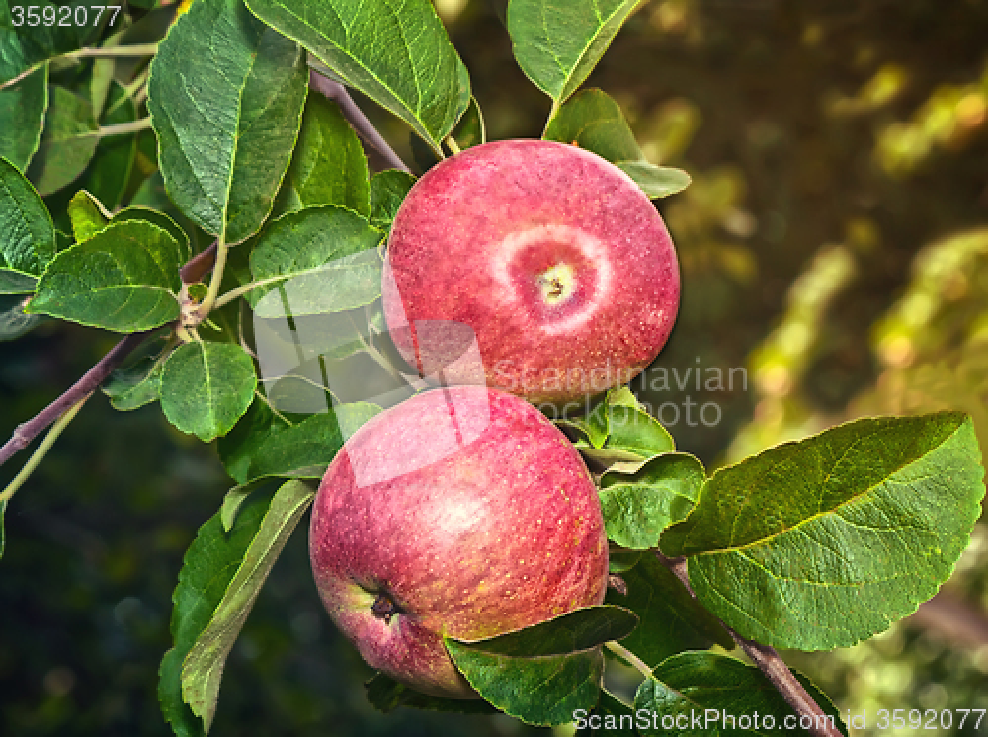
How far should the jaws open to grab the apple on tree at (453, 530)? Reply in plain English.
I'd estimate 6.9 centimetres.
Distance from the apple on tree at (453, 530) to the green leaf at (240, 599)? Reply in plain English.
Just about 5.6 centimetres.
